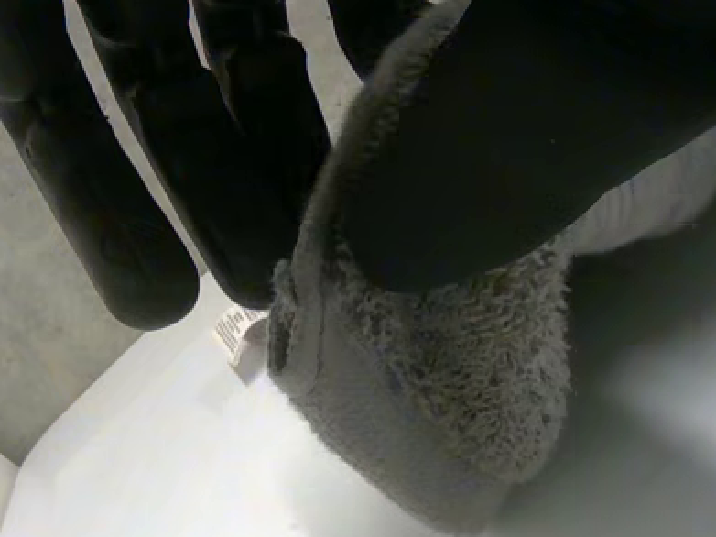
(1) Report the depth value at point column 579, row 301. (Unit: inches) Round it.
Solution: Looks like 9 inches.
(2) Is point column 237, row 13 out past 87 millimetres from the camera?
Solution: yes
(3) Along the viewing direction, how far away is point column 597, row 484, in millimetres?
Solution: 170 millimetres.
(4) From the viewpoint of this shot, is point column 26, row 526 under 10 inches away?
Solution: no
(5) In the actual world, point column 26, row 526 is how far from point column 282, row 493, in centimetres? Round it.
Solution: About 30 centimetres.
